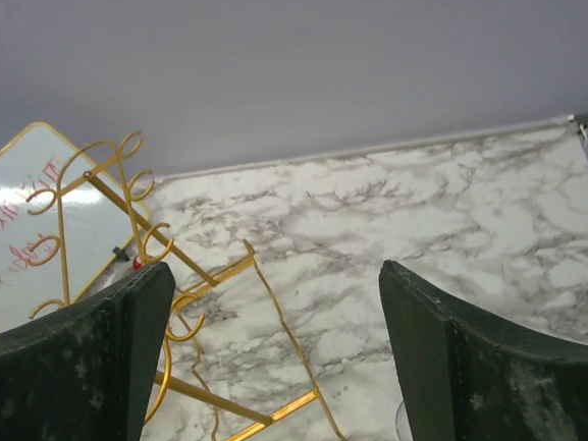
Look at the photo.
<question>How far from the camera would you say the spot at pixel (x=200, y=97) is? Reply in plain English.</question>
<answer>Estimated at 28.6 in.</answer>
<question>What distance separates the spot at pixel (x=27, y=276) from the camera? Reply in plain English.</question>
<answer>Estimated at 28.5 in.</answer>
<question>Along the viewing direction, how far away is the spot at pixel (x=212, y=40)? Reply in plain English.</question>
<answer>Maybe 24.6 in.</answer>
